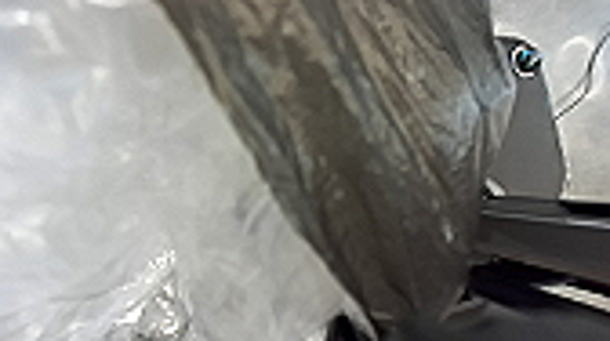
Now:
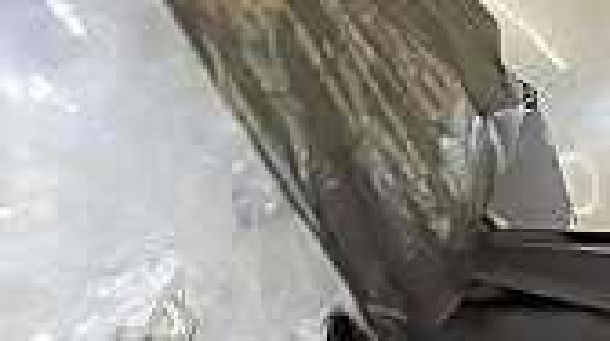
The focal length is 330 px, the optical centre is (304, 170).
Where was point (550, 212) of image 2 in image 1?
[540, 176]
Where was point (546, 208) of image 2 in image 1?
[537, 173]
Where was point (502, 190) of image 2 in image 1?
[495, 156]
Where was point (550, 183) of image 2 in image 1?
[542, 148]
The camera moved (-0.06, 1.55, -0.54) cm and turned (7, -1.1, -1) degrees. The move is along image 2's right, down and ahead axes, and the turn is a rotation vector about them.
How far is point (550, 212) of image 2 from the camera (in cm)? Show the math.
Match in image 1: (540, 176)
Lens distortion: small
Corrected for the turn = (540, 176) rotated by (-7, 1.1, 1) degrees = (552, 221)
Parallax in y = 221 − 212 = 9 px, too small to triangulate
Depth by eye ≈ 54.4 cm
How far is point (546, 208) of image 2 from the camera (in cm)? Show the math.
Match in image 1: (537, 173)
Lens distortion: small
Corrected for the turn = (537, 173) rotated by (-7, 1.1, 1) degrees = (548, 218)
Parallax in y = 218 − 208 = 10 px
Pixels from centre = 218 − 170 = 48 px
Depth = (focal length × move down − pixels from centre × move ahead) / parallax = (330 × 1.55 − 48 × (-0.54)) / 10 = (511.5 − (-25.92)) / 10 = 537.42 / 10 = 53.7 cm
